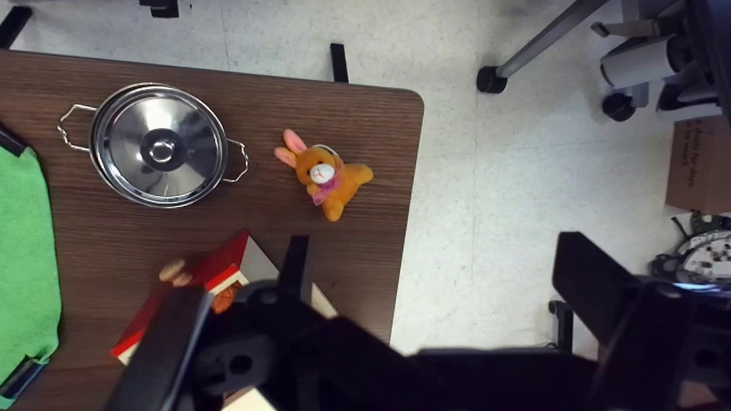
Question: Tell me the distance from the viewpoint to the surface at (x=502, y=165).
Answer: approximately 1.203 m

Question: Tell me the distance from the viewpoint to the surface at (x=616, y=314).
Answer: approximately 0.129 m

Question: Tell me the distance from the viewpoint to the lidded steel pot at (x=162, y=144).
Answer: approximately 0.352 m

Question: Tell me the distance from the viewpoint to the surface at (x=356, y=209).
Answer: approximately 0.438 m

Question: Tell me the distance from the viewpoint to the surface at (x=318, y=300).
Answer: approximately 0.425 m

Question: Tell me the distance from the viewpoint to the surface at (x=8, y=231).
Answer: approximately 0.379 m

